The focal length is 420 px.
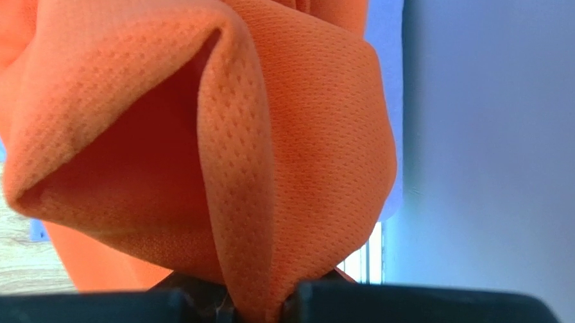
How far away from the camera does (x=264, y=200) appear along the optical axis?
0.077m

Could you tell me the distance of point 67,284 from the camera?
25.5 cm

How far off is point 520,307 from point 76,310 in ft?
0.117

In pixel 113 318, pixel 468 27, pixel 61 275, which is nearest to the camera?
pixel 113 318

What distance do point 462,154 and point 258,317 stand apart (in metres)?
0.192

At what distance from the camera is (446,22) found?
0.808ft

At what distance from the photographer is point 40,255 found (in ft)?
0.818

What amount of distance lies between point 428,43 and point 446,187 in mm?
86

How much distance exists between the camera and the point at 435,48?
0.252m

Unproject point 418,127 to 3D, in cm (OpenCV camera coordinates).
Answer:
(8.0, -2.1, 26.1)

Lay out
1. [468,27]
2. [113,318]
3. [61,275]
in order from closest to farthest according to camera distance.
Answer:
[113,318] → [468,27] → [61,275]

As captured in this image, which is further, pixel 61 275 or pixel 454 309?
pixel 61 275

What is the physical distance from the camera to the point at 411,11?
25.2 centimetres

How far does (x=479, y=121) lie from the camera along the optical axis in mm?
225

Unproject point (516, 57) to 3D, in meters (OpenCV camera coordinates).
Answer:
(0.108, -0.049, 0.205)

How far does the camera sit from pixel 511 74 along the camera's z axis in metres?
0.207

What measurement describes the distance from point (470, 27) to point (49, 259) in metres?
0.285

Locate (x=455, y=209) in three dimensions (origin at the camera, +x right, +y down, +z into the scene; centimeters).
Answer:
(9.6, 2.7, 24.4)

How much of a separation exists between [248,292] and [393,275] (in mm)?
232

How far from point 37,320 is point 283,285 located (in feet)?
0.171

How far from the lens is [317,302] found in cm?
3.4

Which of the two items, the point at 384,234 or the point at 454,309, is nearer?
the point at 454,309

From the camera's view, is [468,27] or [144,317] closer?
[144,317]
